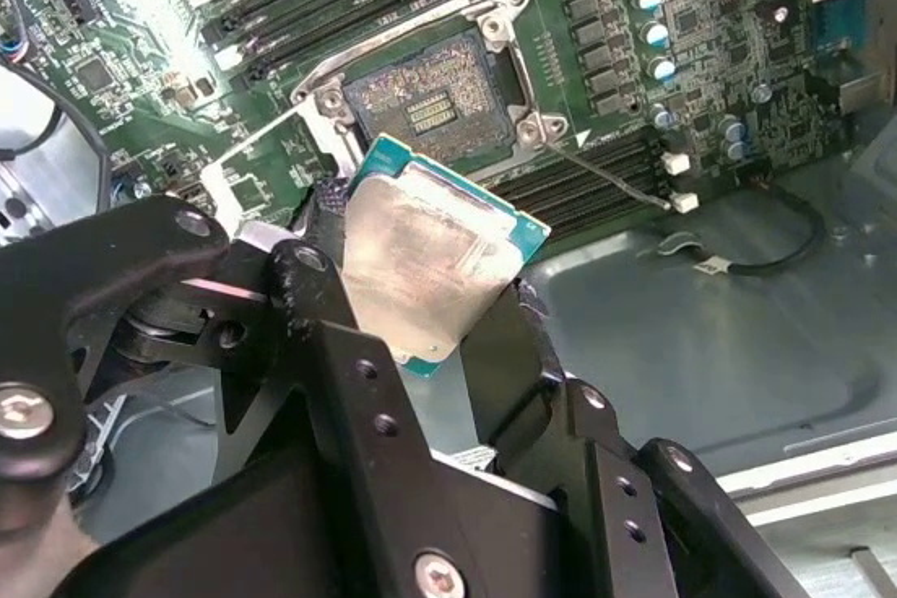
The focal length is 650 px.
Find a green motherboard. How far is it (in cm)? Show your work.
Pixel: (660, 43)
Opposite edges: (44, 75), (816, 75)
Span in the image = 816 − 44 = 772 px
Physical span ≈ 31.8 cm
Depth = focal length × physical span / span in the image = 650 × 31.8 / 772 = 26.8 cm
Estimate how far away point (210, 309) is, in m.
0.103
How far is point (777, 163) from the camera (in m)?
0.283
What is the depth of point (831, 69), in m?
0.251
